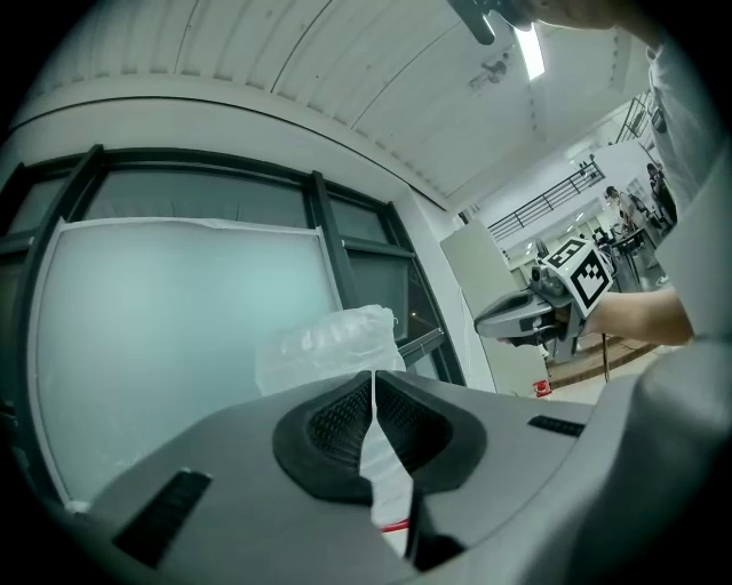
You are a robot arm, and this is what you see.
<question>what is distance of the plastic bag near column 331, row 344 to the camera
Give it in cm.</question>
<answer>I'd say 24.0 cm.</answer>
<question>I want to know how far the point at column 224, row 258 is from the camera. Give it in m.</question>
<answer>0.648 m or so.</answer>
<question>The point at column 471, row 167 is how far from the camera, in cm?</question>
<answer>The depth is 185.2 cm.</answer>
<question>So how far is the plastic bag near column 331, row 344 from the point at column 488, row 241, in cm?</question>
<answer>My estimate is 141.9 cm.</answer>
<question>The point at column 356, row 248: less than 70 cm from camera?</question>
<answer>nope</answer>
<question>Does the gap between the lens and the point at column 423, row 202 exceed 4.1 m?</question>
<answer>nope</answer>
